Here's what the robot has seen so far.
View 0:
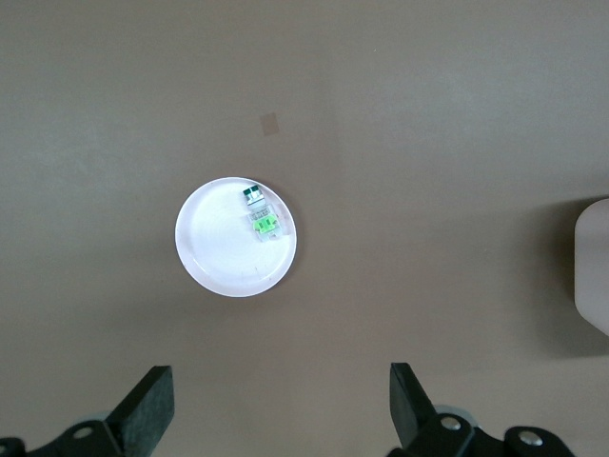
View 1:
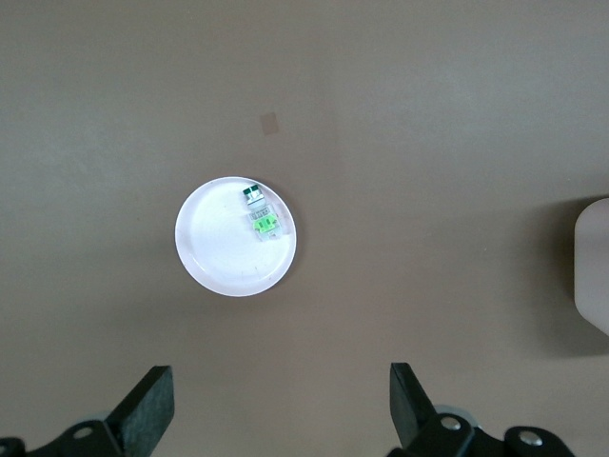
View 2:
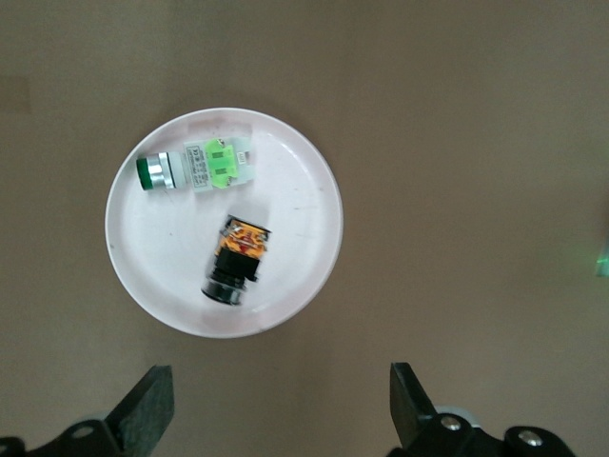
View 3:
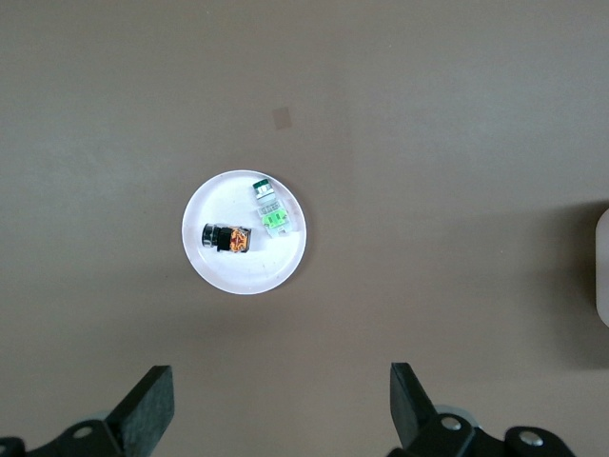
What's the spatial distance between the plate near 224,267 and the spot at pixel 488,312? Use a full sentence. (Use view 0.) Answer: Measured in 3D, the distance from the plate near 224,267 to the spot at pixel 488,312 is 42.4cm.
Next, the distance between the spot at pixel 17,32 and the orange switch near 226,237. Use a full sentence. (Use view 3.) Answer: The orange switch near 226,237 lies at a distance from the spot at pixel 17,32 of about 44.0cm.
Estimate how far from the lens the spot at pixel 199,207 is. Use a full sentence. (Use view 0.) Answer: The spot at pixel 199,207 appears at a camera distance of 56.7cm.
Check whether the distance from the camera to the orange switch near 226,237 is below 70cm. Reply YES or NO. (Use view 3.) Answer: YES
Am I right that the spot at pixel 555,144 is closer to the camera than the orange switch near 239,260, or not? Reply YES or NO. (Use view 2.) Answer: NO
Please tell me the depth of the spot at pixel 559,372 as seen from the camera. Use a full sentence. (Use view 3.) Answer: Along the camera's viewing axis, the spot at pixel 559,372 is 55.9cm out.
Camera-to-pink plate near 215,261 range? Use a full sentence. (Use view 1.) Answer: The camera sees the pink plate near 215,261 at a depth of 58.2cm.
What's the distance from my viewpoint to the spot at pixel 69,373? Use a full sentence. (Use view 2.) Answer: The spot at pixel 69,373 has a depth from the camera of 29.3cm.
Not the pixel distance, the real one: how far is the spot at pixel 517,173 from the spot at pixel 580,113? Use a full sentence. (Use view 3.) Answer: Going straight from the spot at pixel 517,173 to the spot at pixel 580,113 covers 11.6cm.
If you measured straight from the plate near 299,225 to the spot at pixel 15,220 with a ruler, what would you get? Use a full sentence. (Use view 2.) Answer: The Euclidean distance from the plate near 299,225 to the spot at pixel 15,220 measures 21.3cm.
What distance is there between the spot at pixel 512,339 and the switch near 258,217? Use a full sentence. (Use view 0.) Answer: The straight-line distance between the spot at pixel 512,339 and the switch near 258,217 is 44.5cm.
